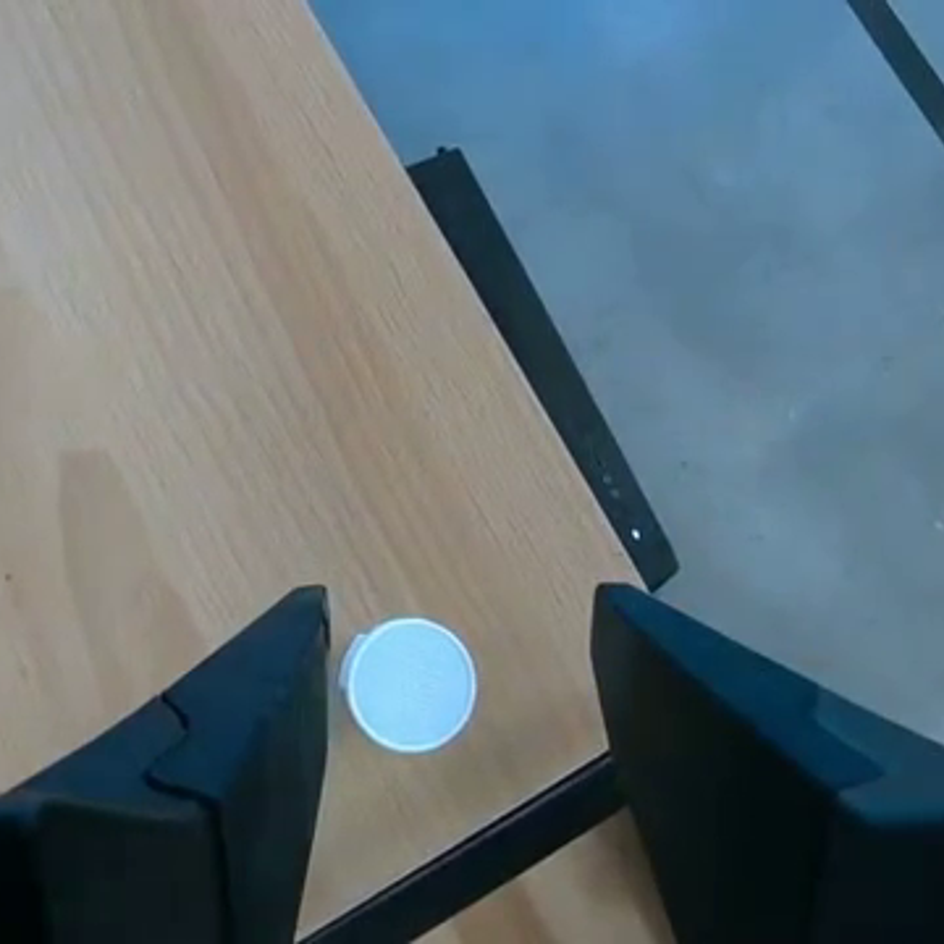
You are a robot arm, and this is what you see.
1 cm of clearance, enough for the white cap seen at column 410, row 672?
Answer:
No
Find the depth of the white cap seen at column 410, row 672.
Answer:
17 cm
